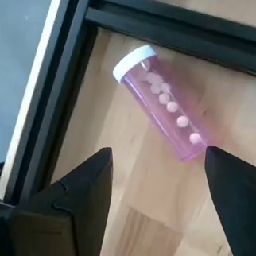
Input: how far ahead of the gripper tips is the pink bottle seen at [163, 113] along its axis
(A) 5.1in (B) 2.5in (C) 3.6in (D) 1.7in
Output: D
